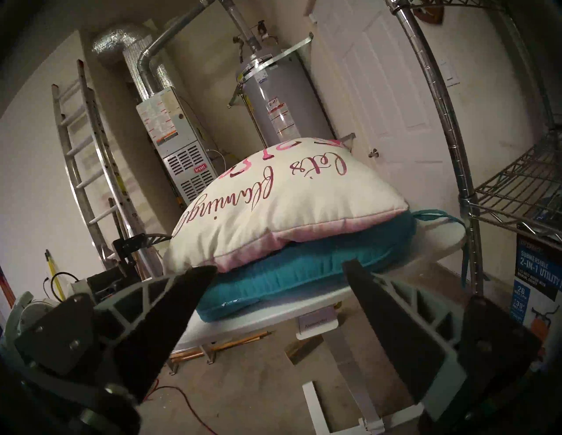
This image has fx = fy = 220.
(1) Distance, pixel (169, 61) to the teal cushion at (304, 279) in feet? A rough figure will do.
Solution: Just about 8 feet.
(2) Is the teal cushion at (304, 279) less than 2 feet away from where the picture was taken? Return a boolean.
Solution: True
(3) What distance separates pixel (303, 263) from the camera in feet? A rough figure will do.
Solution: It's about 1 foot away.
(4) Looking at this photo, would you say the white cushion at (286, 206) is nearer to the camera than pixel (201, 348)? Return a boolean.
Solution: True
